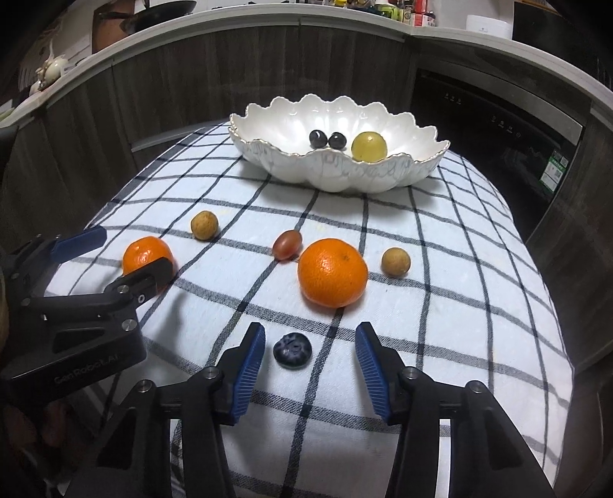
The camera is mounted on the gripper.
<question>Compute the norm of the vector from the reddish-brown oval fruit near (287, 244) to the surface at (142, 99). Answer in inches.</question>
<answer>30.2</answer>
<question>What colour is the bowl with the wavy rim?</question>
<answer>The bowl is white.</answer>
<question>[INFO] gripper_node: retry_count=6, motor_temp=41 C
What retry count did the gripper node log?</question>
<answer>6 retries</answer>
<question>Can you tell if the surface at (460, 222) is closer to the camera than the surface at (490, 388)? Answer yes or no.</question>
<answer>No.</answer>
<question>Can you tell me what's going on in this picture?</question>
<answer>Black robot grippers reach over a table where small fruits are scattered in front of a scalloped bowl, with kitchen cabinets behind.</answer>
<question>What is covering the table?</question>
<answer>A white cloth with dark checked lines.</answer>
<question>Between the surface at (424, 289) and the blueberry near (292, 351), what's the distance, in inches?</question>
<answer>4.5</answer>
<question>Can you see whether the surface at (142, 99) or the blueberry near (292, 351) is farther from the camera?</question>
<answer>surface at (142, 99)</answer>
